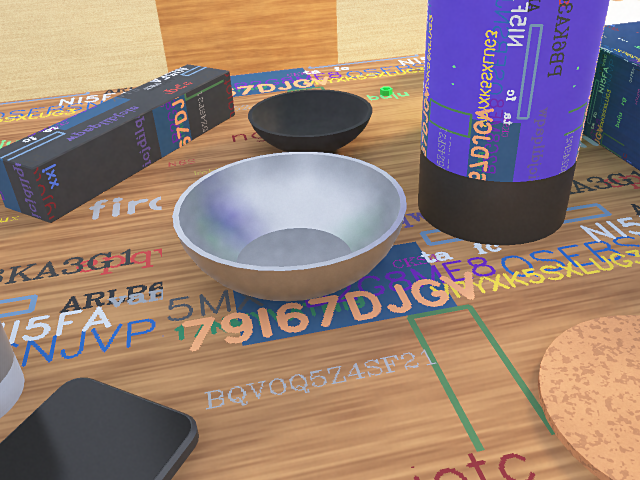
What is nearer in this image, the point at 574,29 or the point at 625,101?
the point at 574,29

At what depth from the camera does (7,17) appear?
3.621 metres

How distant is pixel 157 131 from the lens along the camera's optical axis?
44.7 cm

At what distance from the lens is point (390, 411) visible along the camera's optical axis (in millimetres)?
251

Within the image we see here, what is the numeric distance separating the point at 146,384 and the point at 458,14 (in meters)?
0.221

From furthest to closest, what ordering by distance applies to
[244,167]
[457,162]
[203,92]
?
[203,92]
[244,167]
[457,162]

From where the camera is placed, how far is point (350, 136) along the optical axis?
0.431 meters

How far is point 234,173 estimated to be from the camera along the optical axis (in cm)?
35.5

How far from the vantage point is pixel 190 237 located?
0.317 m

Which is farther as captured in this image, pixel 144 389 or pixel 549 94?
pixel 549 94

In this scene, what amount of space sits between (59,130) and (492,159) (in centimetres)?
27.9

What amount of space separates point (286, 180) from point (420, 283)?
10.3 centimetres

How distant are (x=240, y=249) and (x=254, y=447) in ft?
0.429

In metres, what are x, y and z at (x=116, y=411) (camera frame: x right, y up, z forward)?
(-0.081, -0.068, 0.246)

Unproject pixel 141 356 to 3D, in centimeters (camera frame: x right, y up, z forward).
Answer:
(-8.2, -5.3, 28.4)

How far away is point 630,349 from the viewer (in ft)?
0.880

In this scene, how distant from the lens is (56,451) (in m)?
0.231
